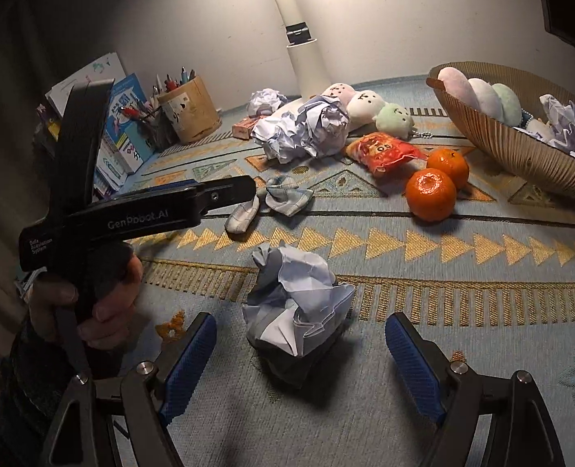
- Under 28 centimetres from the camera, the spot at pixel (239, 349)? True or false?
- true
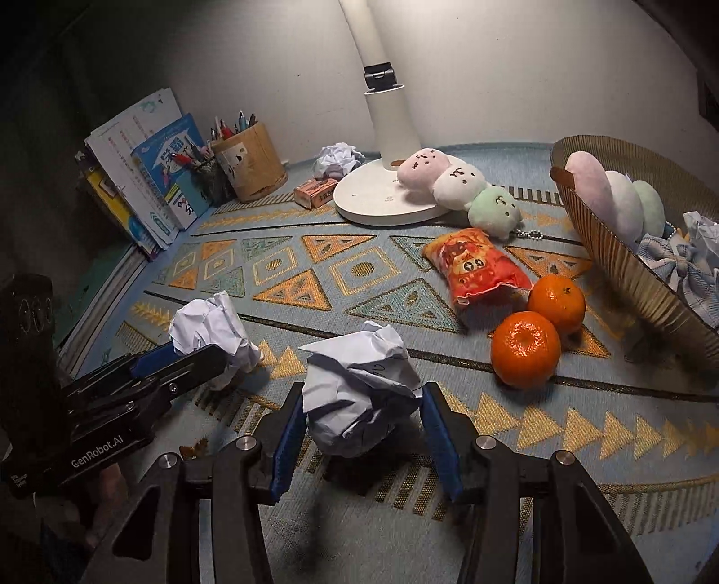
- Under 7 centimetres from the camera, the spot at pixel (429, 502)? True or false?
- false
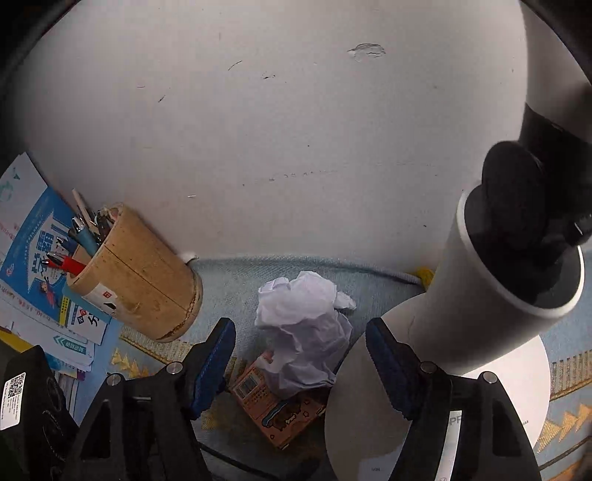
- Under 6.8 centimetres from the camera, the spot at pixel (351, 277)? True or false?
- false
